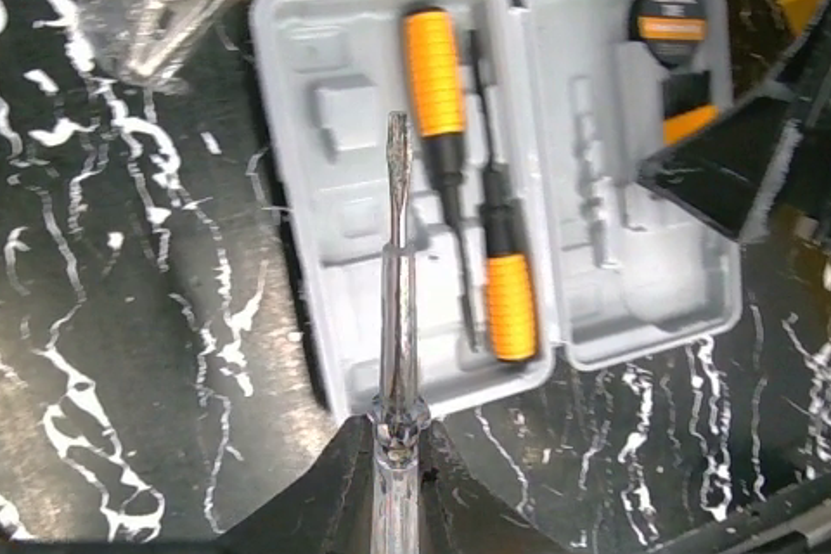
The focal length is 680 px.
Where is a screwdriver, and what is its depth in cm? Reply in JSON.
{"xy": [428, 28], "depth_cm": 30.2}
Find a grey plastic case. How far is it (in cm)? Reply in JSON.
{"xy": [636, 279], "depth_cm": 38.4}
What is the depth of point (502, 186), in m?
0.333
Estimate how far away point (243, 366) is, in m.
0.319
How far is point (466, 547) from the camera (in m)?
0.080
